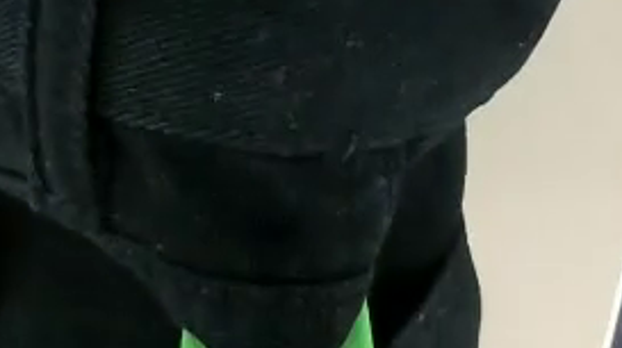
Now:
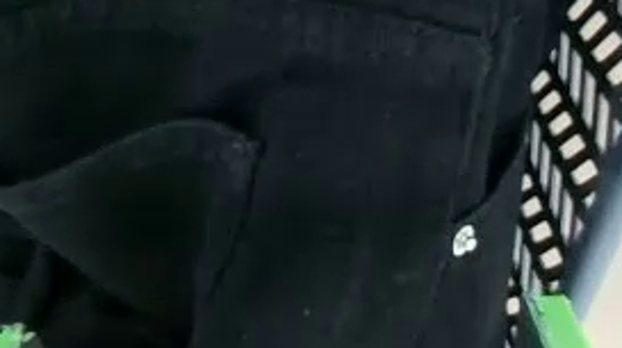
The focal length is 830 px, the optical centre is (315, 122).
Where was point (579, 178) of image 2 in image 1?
hidden
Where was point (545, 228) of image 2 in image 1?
hidden
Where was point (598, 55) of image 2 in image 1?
out of view
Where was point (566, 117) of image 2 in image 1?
out of view
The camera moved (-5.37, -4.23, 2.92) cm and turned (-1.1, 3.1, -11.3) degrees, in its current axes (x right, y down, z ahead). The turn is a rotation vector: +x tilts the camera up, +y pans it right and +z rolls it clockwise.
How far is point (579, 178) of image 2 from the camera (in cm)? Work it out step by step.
Match in image 1: hidden, so can't triangulate
Depth by eye: about 23.6 cm
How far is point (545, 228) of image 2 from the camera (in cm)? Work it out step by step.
Match in image 1: hidden, so can't triangulate
Depth by eye: about 25.8 cm
